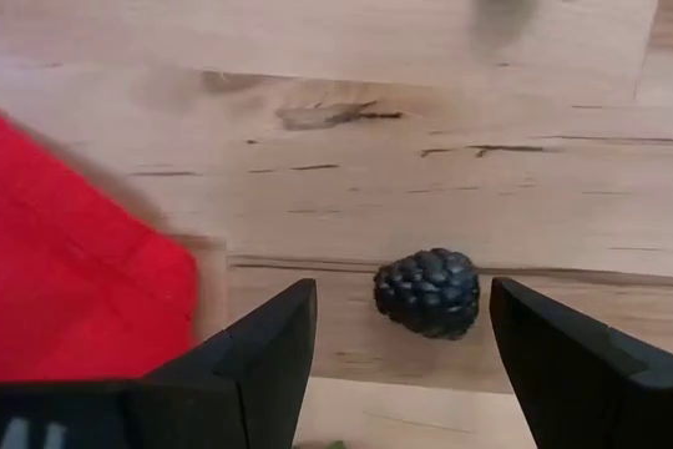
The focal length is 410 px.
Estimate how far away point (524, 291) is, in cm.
9.5
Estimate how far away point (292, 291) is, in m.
0.096
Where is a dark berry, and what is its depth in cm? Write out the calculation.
Location: (428, 291)
Edge pixels: (374, 294), (479, 294)
Apparent span = 479 - 374 = 105 px
True span ≈ 2.8 cm
Distance = focal length * true span / apparent span = 410 * 2.8 / 105 = 10.9 cm
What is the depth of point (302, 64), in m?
0.098
